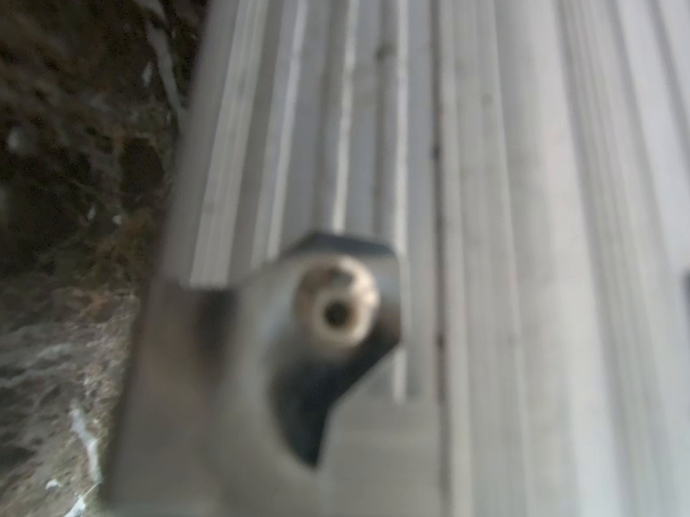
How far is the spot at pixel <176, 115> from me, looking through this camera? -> approximately 10.5 centimeters
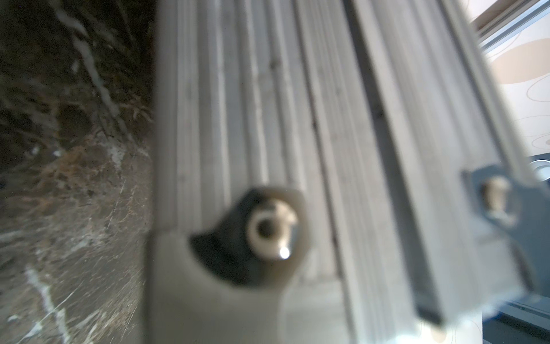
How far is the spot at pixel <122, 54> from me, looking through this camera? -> approximately 9.6 centimeters
